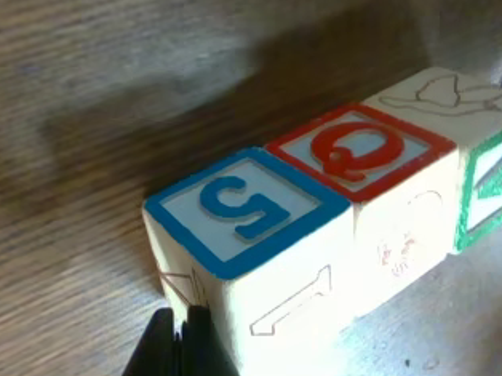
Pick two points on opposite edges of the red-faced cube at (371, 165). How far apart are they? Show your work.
Real span ≈ 4.1 cm
Edges: (339, 109), (429, 268)
Span in the image = √((429 − 339)² + (268 − 109)²) = 183 px
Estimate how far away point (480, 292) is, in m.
0.211
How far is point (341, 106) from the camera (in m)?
0.124
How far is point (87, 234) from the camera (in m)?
0.103
